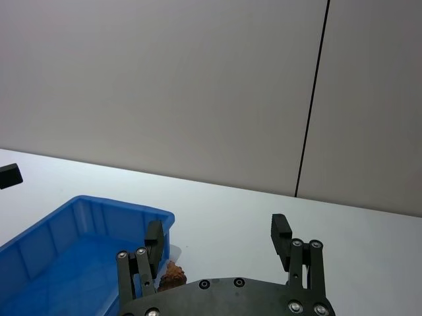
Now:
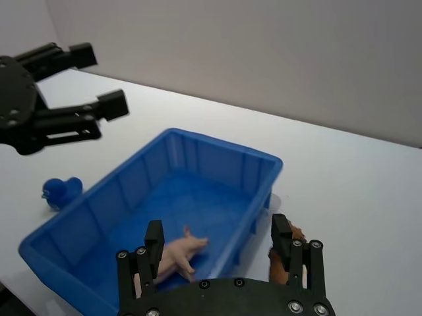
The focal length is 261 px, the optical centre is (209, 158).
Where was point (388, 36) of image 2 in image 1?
[251, 116]
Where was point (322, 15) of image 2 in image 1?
[204, 101]
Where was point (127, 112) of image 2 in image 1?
[22, 181]
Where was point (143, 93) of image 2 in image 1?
[59, 166]
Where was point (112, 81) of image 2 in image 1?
[26, 157]
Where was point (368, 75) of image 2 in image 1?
[245, 143]
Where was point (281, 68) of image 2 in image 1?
[181, 140]
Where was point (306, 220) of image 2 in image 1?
[201, 265]
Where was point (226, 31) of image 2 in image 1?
[134, 112]
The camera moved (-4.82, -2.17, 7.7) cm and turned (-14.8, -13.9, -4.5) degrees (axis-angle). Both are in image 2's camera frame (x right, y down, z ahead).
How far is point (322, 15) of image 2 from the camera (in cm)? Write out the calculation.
Same point in image 1: (204, 101)
Lens distortion: small
Without the rotation = (204, 101) rotated by (14.8, 13.9, 4.5) degrees = (279, 24)
Shift in x = 279 - 322 = -43 px
Pixels from centre = 279 - 209 = 70 px
Depth = (focal length · move right - pixels from centre · move ahead) / shift = (261 · (-4.82) - 70 · 7.7) / (-43) = (-1258.02 - 539) / (-43) = -1797.02 / (-43) = 41.8 cm
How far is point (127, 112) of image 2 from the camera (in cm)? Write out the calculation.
Same point in image 1: (22, 181)
Lens distortion: small
Without the rotation = (22, 181) rotated by (14.8, 13.9, 4.5) degrees = (104, 103)
Shift in x = 104 - 127 = -23 px
Pixels from centre = 104 - 209 = -105 px
Depth = (focal length · move right - pixels from centre · move ahead) / shift = (261 · (-4.82) - (-105) · 7.7) / (-23) = (-1258.02 - (-808.5)) / (-23) = -449.52 / (-23) = 19.5 cm
